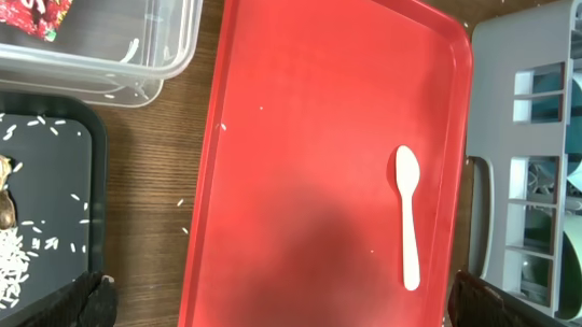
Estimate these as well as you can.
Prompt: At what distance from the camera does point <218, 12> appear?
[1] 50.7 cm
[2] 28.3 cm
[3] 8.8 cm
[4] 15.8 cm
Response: 2

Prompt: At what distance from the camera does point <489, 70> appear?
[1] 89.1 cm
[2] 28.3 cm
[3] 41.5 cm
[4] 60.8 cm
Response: 3

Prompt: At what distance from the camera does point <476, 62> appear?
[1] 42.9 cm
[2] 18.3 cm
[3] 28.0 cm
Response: 1

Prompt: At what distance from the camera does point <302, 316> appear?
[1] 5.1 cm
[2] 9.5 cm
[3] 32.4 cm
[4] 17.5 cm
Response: 3

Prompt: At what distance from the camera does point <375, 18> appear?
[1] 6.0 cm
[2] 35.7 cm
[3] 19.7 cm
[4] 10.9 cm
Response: 2

